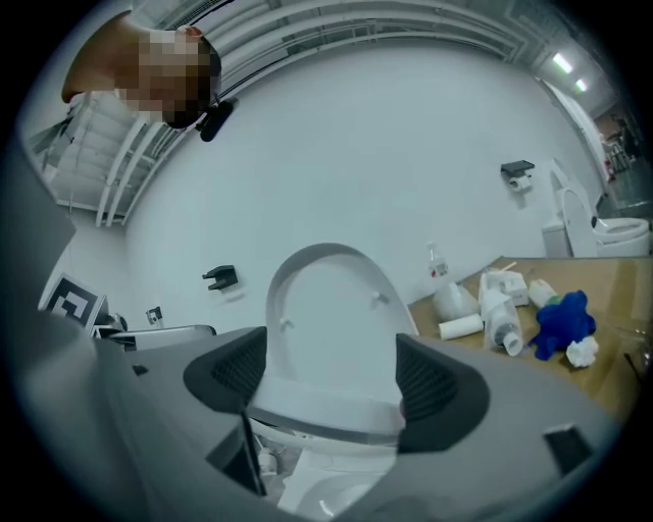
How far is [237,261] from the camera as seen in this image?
73.0cm

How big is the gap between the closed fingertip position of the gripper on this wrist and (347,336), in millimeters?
272

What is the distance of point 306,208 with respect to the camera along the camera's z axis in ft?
2.18

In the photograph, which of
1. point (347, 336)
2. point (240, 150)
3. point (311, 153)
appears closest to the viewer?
point (347, 336)

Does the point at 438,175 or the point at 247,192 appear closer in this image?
the point at 438,175

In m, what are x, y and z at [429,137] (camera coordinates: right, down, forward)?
(0.499, -0.597, 0.564)

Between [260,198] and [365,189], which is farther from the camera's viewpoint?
[260,198]

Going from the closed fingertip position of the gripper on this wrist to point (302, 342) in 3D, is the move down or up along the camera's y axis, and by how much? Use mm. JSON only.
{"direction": "down", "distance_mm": 169}

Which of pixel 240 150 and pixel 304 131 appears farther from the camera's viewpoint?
pixel 240 150

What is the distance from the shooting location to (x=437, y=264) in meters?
0.44

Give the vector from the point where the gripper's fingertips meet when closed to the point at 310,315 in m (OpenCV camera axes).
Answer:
(-0.038, 0.095, 0.269)

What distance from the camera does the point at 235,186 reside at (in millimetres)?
750

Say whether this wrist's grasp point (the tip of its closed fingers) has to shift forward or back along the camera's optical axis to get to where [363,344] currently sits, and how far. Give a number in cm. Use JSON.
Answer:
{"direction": "forward", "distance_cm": 21.5}

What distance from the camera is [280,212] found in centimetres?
68.9

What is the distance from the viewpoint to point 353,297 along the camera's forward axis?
34.7 cm

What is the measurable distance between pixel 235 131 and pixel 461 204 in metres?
1.41

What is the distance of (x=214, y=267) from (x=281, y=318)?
647 mm

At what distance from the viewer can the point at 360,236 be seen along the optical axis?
61.7 centimetres

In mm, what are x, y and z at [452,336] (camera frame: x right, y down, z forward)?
(281, 180, 269)

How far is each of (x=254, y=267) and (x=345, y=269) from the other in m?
0.53

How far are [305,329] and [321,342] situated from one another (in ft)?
0.17

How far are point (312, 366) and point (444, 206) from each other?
0.77 m

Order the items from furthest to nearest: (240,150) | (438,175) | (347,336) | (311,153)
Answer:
1. (240,150)
2. (311,153)
3. (438,175)
4. (347,336)

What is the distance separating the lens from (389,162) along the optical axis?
602 mm

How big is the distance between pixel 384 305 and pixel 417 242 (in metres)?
0.39

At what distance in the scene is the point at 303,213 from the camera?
66.7cm

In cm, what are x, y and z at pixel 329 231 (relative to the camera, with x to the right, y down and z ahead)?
(0.3, -10.8, 64.2)
